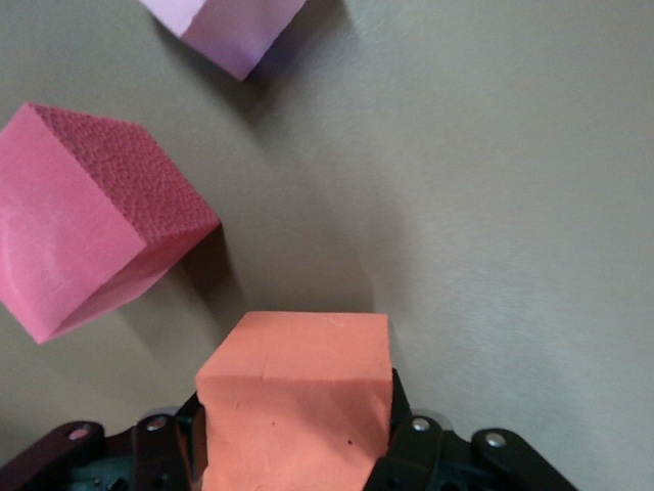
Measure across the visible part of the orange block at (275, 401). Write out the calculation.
Real size ≈ 5.9 cm
Edges: (201, 401), (390, 401)
Apparent size = 390 - 201 = 189 px
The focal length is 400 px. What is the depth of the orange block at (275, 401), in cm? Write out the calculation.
Distance from the camera = focal length · real size / apparent size = 400 · 5.9 / 189 = 12.5 cm
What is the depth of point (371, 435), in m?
0.120
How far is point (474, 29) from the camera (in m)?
0.159
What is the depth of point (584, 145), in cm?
16.1
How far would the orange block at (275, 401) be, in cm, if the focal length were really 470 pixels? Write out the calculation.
Distance from the camera = focal length · real size / apparent size = 470 · 5.9 / 189 = 14.7 cm
